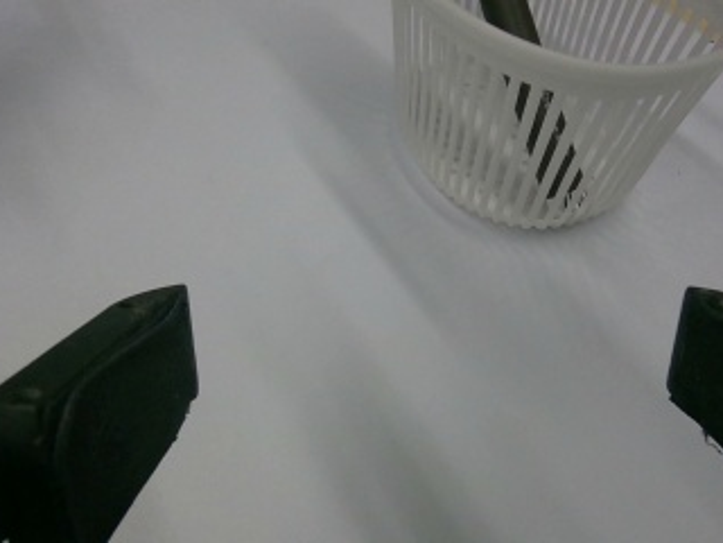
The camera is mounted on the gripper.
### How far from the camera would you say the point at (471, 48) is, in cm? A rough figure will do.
I'd say 16 cm.

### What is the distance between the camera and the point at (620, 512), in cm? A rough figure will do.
16 cm or so.

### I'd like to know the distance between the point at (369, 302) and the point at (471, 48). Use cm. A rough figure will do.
It's about 11 cm.

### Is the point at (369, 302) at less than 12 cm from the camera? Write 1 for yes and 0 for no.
0

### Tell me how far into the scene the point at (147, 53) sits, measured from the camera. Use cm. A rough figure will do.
Approximately 31 cm.

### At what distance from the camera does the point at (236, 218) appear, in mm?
238 mm, roughly.

